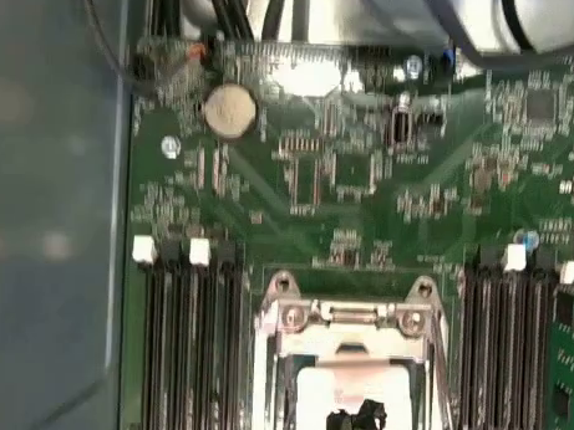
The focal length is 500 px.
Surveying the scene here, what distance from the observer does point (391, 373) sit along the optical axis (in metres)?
0.183

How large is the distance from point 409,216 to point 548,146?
6.3 centimetres

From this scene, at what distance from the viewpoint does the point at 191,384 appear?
195 mm

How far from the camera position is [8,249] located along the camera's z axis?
0.130 metres

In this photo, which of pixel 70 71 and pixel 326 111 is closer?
pixel 70 71

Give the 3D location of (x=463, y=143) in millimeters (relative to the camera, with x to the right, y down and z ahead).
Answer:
(71, -29, 193)

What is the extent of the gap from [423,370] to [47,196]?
145 millimetres

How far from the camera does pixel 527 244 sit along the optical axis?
18.1 centimetres

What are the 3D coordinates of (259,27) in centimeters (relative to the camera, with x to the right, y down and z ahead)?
(-1.2, -8.1, 21.6)

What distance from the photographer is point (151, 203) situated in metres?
0.200

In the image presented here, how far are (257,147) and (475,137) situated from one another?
0.087 m

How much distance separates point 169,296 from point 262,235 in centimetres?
4.3

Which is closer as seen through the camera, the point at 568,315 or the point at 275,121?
the point at 568,315

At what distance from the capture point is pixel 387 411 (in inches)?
7.08

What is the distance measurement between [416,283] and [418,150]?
0.174 ft

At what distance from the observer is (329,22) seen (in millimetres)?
213

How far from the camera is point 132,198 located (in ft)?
0.659

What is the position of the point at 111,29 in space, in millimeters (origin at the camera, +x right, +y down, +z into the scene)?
(-64, -68, 186)

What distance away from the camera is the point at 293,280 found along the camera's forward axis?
0.637ft

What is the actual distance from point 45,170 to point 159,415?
0.347 feet
